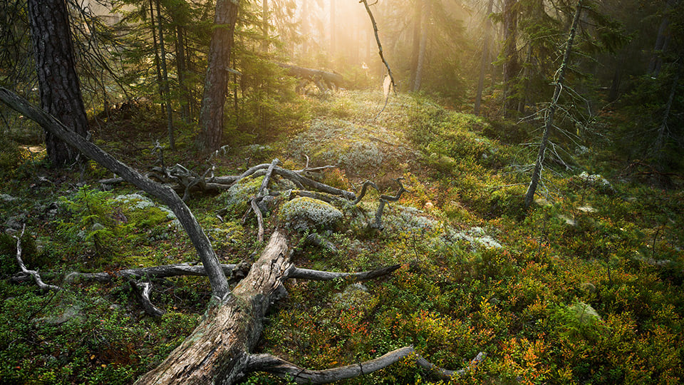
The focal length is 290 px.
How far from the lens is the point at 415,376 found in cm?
379

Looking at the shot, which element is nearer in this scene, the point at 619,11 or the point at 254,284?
the point at 254,284

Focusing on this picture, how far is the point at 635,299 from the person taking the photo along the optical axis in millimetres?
6273

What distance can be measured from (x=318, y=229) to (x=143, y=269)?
3.55 meters

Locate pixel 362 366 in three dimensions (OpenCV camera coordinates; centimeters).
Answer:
(26, 221, 364)

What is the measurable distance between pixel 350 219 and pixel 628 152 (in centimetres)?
1960

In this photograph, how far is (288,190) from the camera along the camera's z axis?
829cm

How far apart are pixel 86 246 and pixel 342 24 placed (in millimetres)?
49342

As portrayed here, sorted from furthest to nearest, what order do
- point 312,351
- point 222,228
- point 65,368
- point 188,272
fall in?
point 222,228 > point 188,272 > point 312,351 > point 65,368

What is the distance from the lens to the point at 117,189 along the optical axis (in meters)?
8.02

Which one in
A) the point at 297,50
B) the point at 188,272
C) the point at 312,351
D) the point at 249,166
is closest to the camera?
the point at 312,351

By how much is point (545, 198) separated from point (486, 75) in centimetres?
2214

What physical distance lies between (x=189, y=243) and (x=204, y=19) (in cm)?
970

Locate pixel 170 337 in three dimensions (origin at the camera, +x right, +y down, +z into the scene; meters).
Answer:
(-2.31, 1.95, 3.86)

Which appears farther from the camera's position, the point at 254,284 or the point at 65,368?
the point at 254,284

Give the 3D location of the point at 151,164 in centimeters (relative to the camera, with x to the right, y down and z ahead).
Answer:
(-657, -97, 987)

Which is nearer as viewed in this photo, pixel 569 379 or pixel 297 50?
pixel 569 379

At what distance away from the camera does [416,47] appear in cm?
2277

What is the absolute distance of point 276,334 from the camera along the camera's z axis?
13.6 ft

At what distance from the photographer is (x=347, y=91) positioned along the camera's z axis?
2131cm

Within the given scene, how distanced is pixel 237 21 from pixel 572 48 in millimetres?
12888

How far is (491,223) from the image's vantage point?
29.8 ft

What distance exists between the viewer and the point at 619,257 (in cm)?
806
